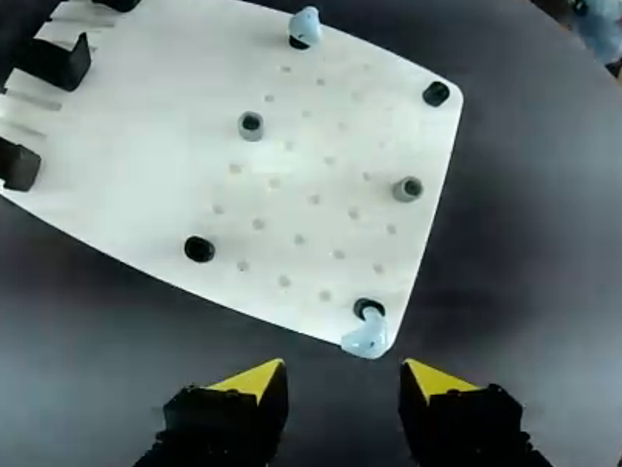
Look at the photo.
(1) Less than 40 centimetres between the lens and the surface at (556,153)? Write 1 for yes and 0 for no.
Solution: 1
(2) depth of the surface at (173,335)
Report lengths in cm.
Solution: Somewhere near 14.2 centimetres.
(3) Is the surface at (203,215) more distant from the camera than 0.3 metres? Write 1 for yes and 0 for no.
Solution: 0
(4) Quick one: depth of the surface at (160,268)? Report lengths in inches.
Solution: Around 5.5 inches.
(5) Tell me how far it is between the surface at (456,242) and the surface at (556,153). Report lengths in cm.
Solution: They're about 11.9 centimetres apart.
